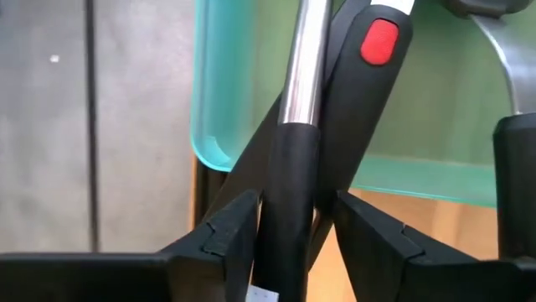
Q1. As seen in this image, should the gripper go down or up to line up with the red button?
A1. up

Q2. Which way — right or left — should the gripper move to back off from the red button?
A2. left

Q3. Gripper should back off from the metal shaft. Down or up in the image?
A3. down

